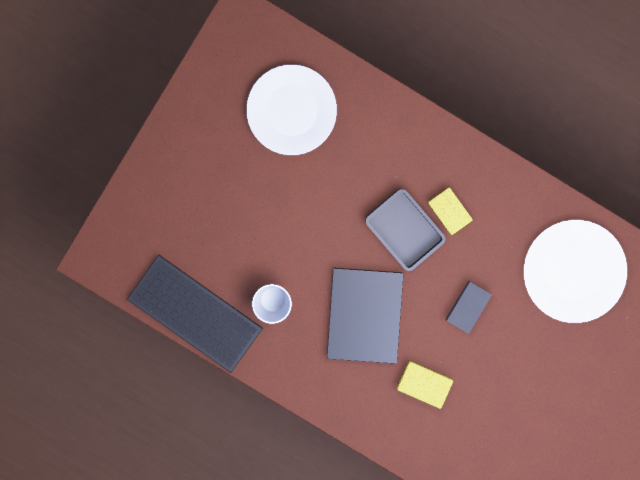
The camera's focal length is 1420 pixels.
the tray at (405, 229) depth estimate: 3.3 m.
the box at (365, 315) distance to camera: 3.3 m.
more distant of the plate at (575, 271) / the spot at pixel (26, 19): The spot at pixel (26, 19).
